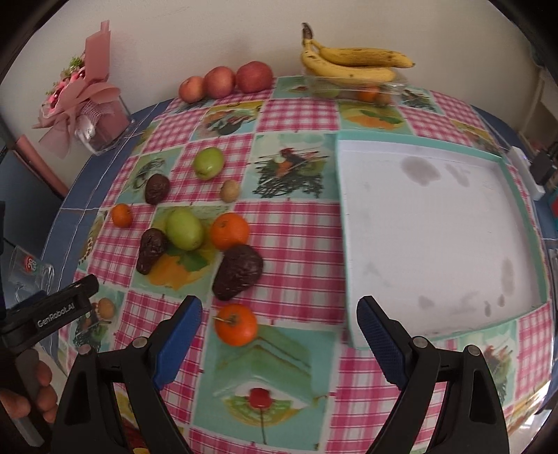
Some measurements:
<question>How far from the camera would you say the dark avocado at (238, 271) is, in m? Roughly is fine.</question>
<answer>Roughly 0.17 meters from the viewpoint.</answer>
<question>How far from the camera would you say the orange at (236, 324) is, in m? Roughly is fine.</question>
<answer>Roughly 0.15 meters from the viewpoint.</answer>
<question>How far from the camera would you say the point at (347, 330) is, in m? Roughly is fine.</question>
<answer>Roughly 0.16 meters from the viewpoint.</answer>
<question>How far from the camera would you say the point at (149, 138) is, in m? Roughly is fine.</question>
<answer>Roughly 0.36 meters from the viewpoint.</answer>
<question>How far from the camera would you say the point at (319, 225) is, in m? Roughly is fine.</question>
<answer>Roughly 0.21 meters from the viewpoint.</answer>
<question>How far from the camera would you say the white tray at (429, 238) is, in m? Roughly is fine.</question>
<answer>Roughly 0.18 meters from the viewpoint.</answer>
